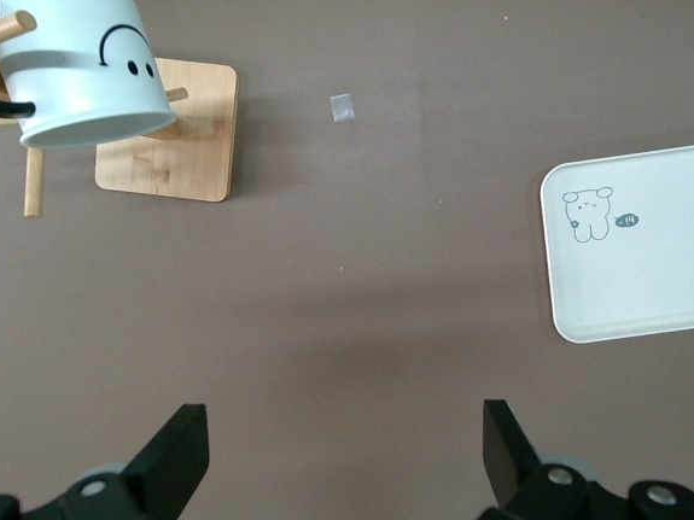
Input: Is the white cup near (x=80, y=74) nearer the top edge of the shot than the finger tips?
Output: Yes.
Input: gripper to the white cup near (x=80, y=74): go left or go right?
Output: Easy: left.
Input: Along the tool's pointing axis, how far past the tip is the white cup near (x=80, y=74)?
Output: 13.0 centimeters more.
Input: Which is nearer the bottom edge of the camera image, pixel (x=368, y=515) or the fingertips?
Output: Pixel (x=368, y=515) is closer to the bottom edge than the fingertips.
